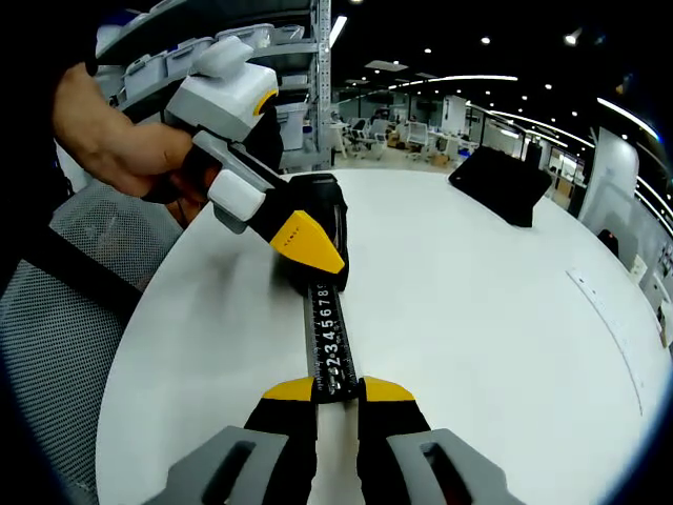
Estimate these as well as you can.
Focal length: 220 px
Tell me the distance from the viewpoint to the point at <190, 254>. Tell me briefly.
About 23.6 cm from the camera.
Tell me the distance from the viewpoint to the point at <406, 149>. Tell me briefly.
About 394.9 cm from the camera.
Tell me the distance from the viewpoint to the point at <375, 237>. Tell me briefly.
About 25.8 cm from the camera.
